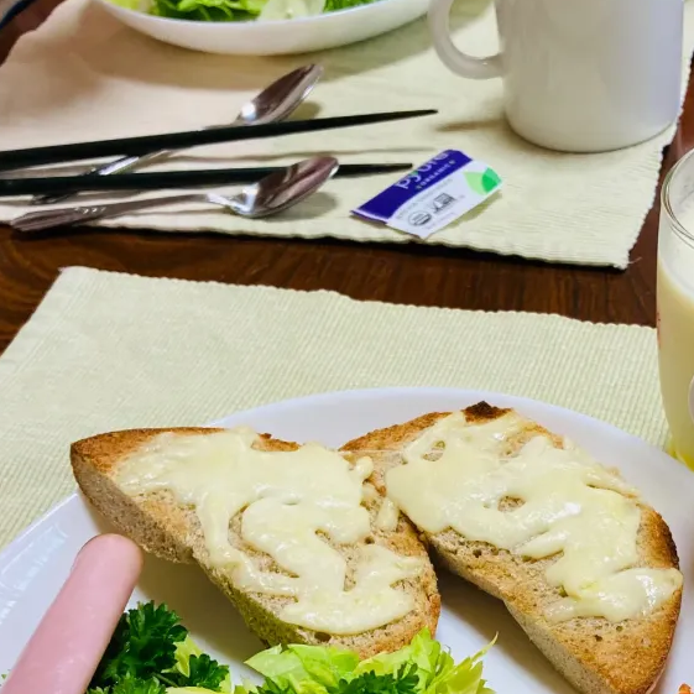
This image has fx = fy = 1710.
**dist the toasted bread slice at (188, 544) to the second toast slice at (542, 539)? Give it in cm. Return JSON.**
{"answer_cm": 9.7}

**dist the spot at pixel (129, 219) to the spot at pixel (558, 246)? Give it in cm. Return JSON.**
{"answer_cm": 16.4}

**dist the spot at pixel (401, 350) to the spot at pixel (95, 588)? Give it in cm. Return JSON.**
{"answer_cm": 17.6}

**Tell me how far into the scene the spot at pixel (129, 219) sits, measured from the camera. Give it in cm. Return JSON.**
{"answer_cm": 64.1}

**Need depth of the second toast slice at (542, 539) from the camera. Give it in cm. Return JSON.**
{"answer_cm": 45.6}

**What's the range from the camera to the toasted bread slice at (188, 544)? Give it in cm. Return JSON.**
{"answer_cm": 46.8}

